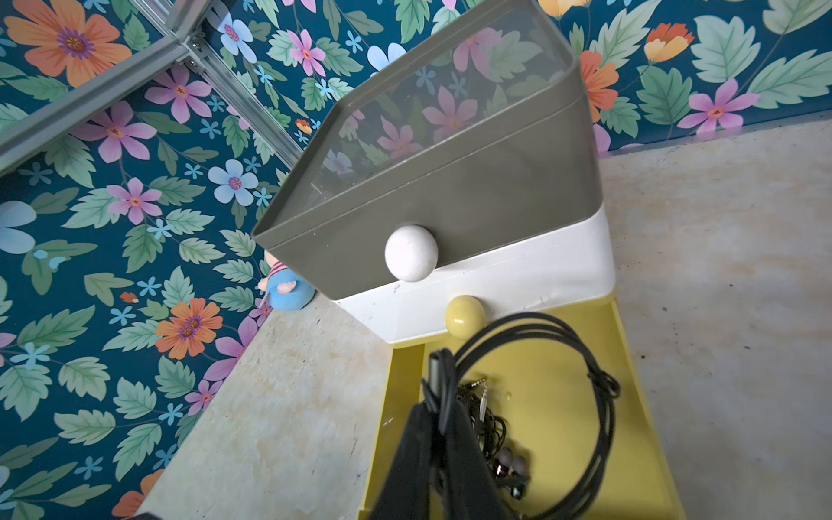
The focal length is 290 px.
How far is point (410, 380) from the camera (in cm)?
29.1
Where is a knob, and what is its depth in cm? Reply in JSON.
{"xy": [411, 250], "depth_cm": 14.8}
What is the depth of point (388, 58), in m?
0.423
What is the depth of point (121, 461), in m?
0.491
